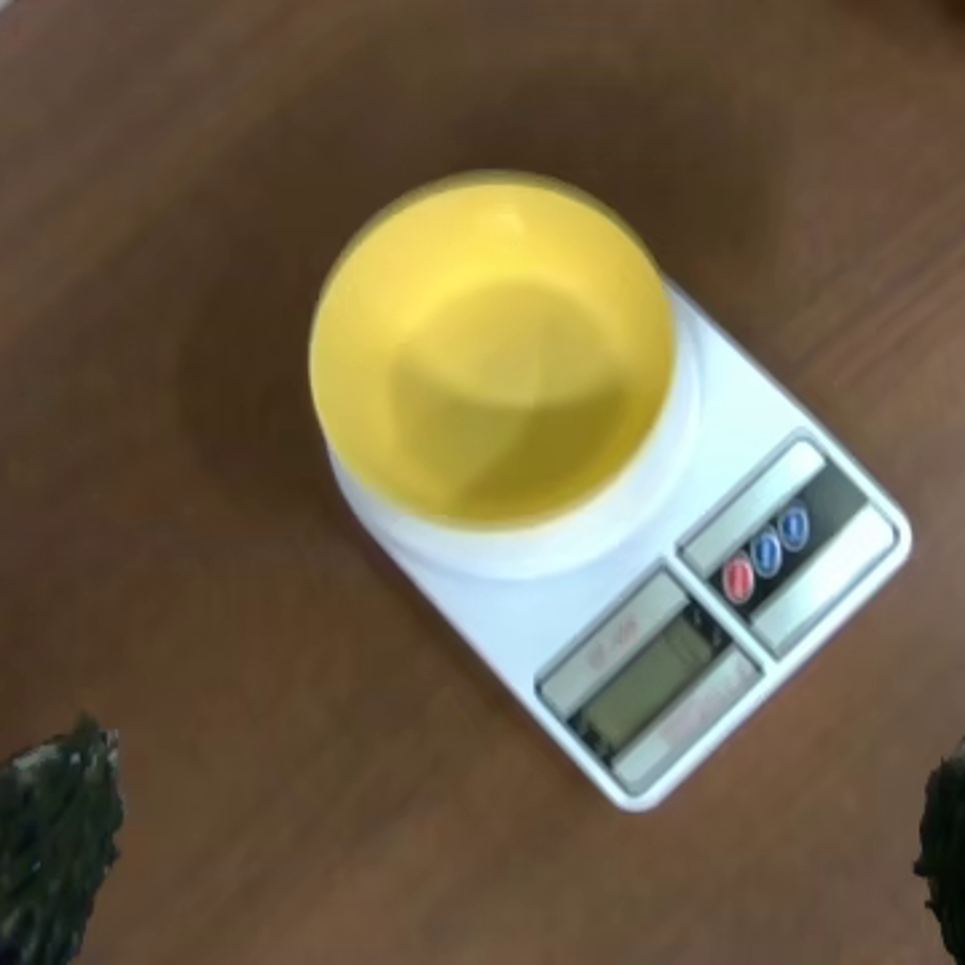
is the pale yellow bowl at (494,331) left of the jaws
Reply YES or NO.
YES

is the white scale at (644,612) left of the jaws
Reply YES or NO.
NO

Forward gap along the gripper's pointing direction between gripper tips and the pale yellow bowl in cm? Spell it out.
Twenty-five centimetres

